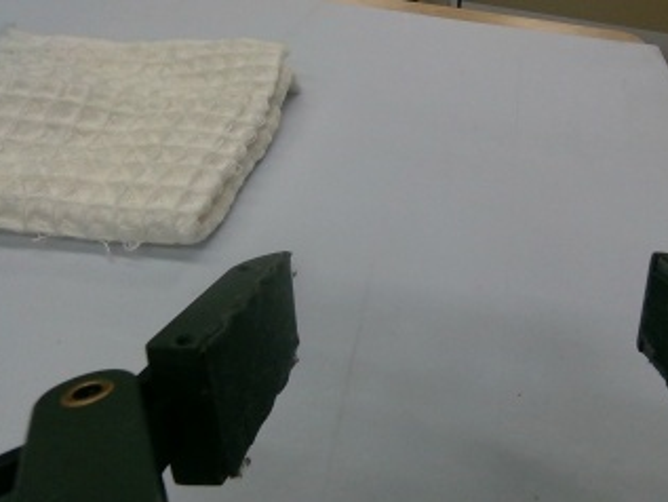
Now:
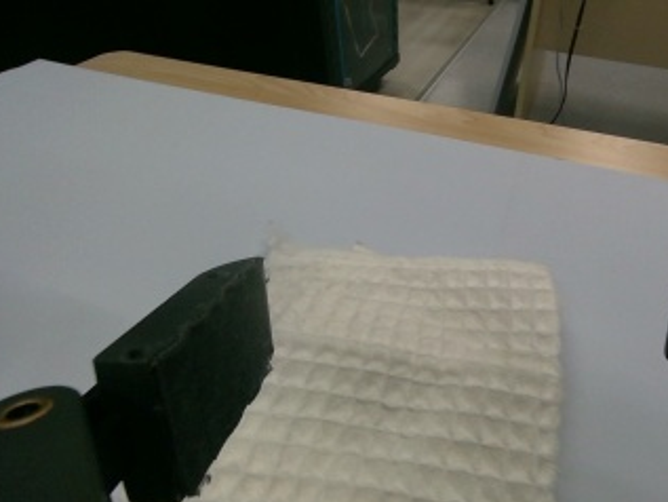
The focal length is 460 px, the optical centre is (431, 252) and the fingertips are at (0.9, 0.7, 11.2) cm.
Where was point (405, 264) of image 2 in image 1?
[143, 46]
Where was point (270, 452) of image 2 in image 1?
out of view
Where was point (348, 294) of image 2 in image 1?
[75, 66]
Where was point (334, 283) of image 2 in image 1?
[62, 60]
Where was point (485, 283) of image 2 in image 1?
[215, 51]
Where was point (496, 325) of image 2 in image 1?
[218, 82]
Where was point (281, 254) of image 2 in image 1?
[11, 40]
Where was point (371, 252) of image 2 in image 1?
[113, 41]
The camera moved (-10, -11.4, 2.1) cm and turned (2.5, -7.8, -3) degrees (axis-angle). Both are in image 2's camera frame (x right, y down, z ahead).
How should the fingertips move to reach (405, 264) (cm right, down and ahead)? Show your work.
Same point in image 1: (143, 46)
Lens distortion: small
With the camera's turn undone = (143, 46) rotated by (-2.5, 7.8, 3) degrees = (237, 71)
Parallax in y = 71 - 264 = -193 px
Pixels from centre = 71 - 252 = -181 px
Depth = (focal length * move down - pixels from centre * move ahead) / parallax = (460 * (-11.4) - (-181) * 2.1) / (-193) = (-5244 - (-380.1)) / (-193) = -4863.9 / (-193) = 25.2 cm
Right of the camera = (x - centre x) * depth / focal length = (405 - 431) * 25.2 / 460 = -1.4 cm
Down from the camera = (y - centre y) * depth / focal length = (264 - 252) * 25.2 / 460 = 0.7 cm
From the fingertips = (right, down, depth) - fingertips = (-1.4, 0.7, 25.2) - (0.9, 0.7, 11.2) = (-2.3, 0.0, 14.0) cm
If I closed now, would that point be between the fingertips? no
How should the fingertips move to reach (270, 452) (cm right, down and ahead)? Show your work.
Same point in image 1: out of view, so can't triangulate
Depth by eye ≈ 18.2 cm
Right of the camera = (x - centre x) * depth / focal length = (270 - 431) * 18.2 / 460 = -6.4 cm
Down from the camera = (y - centre y) * depth / focal length = (452 - 252) * 18.2 / 460 = 7.9 cm
From the fingertips = (right, down, depth) - fingertips = (-6.4, 7.9, 18.2) - (0.9, 0.7, 11.2) = (-7.3, 7.2, 7.0) cm
If I closed now, would that point be between the fingertips? no
